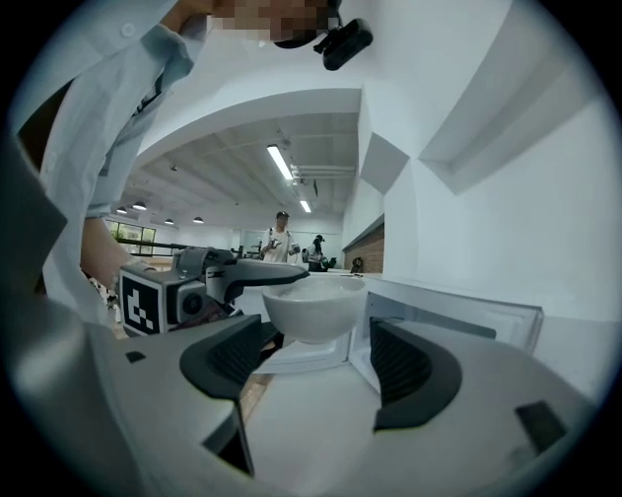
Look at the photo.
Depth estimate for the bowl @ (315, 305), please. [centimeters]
8.8

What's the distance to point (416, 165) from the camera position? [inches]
17.9

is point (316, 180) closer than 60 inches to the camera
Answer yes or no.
No.

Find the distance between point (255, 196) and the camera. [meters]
4.493

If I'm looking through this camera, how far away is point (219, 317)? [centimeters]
14.1

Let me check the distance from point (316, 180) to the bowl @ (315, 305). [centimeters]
345.3

